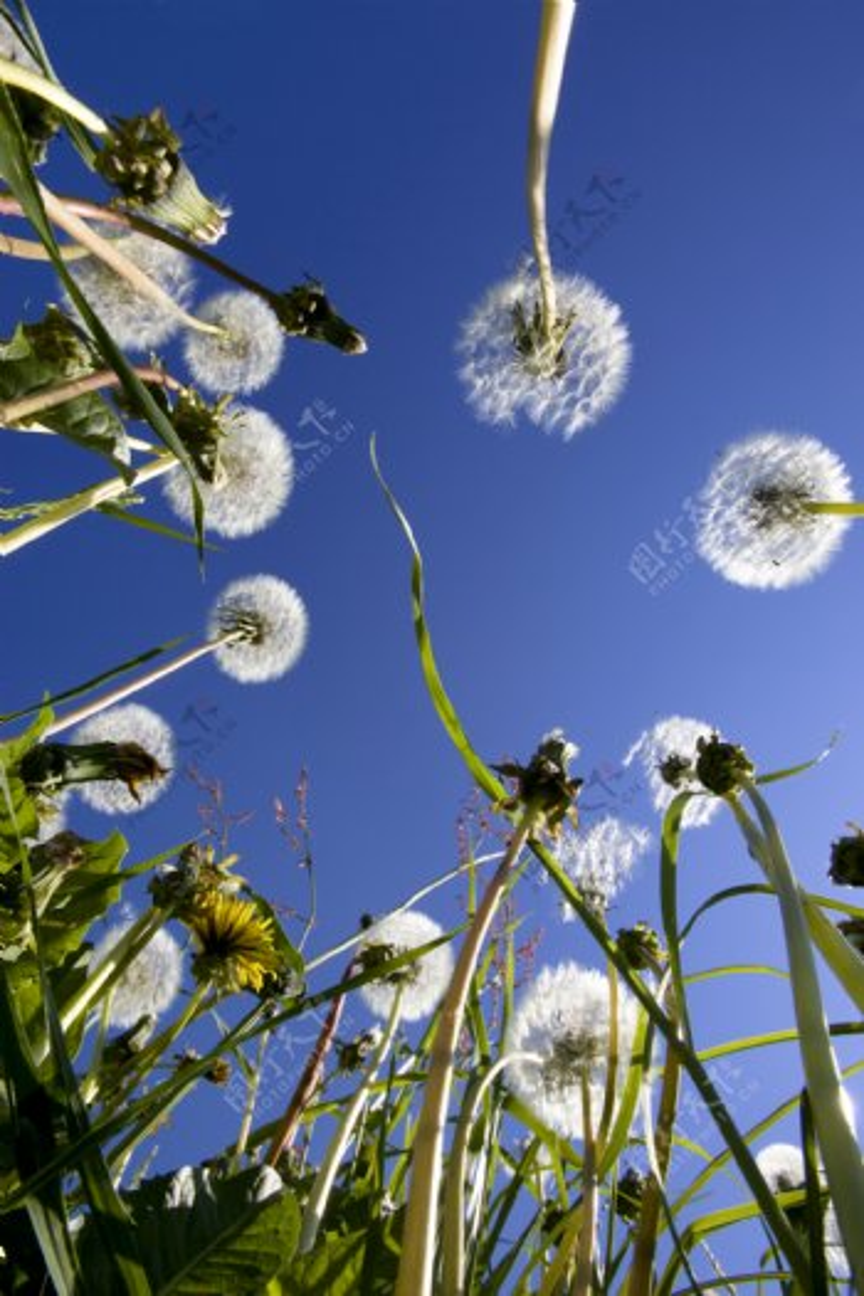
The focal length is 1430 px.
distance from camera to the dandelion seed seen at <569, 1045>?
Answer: Somewhere near 43.5 centimeters.
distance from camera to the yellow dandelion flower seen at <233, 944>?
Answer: Somewhere near 41.2 centimeters.
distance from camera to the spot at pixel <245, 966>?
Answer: Somewhere near 40.6 centimeters.
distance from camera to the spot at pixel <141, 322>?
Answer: Somewhere near 58.8 centimeters.
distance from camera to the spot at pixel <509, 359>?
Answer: Somewhere near 57.0 centimeters.
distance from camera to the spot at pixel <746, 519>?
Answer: Somewhere near 58.1 centimeters.
